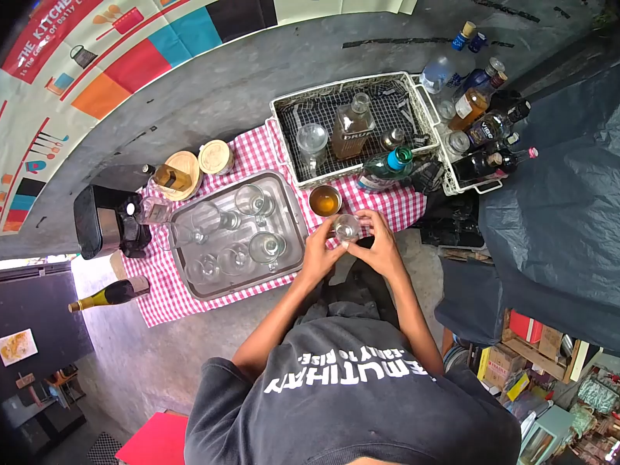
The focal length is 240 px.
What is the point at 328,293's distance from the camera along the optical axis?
59.2 cm

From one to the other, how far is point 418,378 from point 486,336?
0.980 meters

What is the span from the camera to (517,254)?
0.581m

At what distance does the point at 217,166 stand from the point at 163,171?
0.524 ft

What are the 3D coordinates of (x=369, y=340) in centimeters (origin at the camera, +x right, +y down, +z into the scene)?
(8.6, 16.0, 32.0)

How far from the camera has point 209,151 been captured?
62.5 centimetres

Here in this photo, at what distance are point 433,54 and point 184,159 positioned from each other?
2.640ft

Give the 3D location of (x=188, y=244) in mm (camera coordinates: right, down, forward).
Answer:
(-380, 37, 676)

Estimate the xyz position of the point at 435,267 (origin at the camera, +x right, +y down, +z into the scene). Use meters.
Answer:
(0.801, 0.223, 1.367)

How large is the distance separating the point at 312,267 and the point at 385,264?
13.8cm

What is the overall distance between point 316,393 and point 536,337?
0.985m

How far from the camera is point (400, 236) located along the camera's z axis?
134.9 cm

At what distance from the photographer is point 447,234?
0.974 m

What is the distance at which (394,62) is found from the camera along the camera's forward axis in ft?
1.644

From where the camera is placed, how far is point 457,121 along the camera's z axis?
1.885 ft

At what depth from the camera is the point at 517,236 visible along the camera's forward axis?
590 millimetres

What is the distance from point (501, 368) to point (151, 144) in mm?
1624

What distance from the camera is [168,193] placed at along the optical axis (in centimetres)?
64.9
